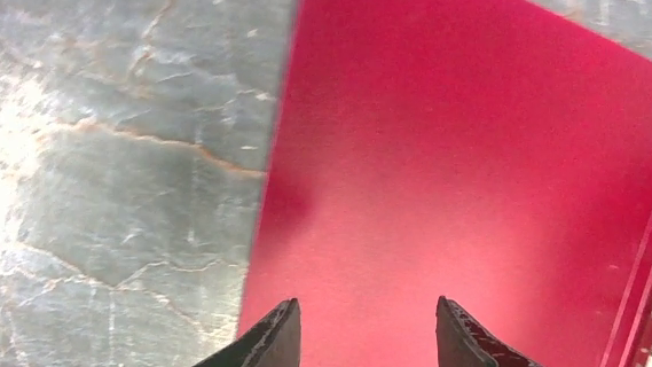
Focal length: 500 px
The sideways correction needed to align the end effector with the red cover located at [454, 147] is 0.039 metres right.
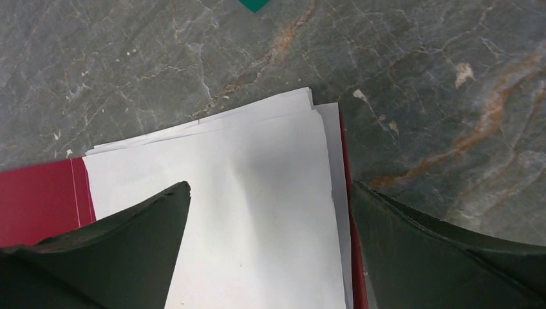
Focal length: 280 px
The sideways correction needed to align the end effector with the files located at [257, 193] is 0.008 metres left.
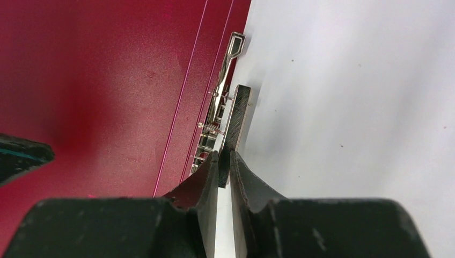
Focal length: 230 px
The sideways correction needed to align the end effector with the metal clip located at [217, 115] is 0.005 metres left.
